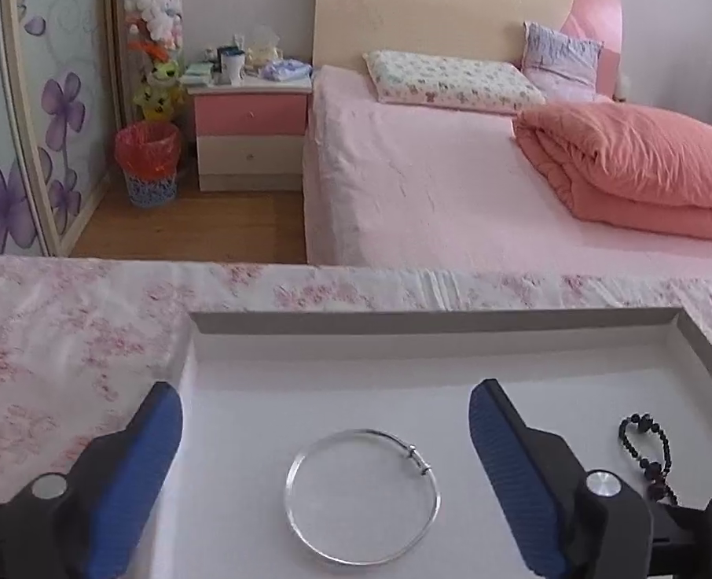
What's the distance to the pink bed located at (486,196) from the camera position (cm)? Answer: ~114.5 centimeters
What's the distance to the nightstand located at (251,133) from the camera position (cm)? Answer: ~177.3 centimeters
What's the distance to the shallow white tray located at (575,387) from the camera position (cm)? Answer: ~26.6 centimeters
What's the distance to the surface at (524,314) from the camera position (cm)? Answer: ~27.3 centimeters
